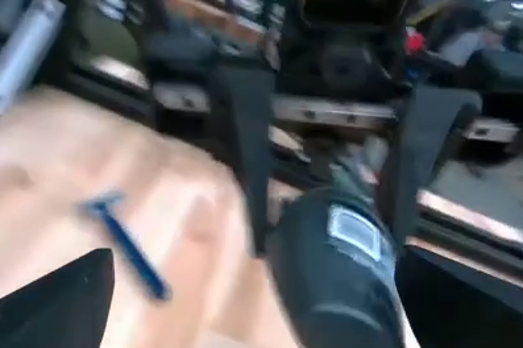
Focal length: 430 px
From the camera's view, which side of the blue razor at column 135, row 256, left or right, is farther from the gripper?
left
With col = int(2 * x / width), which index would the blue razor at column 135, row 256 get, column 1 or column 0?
column 0
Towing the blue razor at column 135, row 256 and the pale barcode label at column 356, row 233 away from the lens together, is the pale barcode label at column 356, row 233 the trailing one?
yes
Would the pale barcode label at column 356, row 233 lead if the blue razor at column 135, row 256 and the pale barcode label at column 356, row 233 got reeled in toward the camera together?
yes
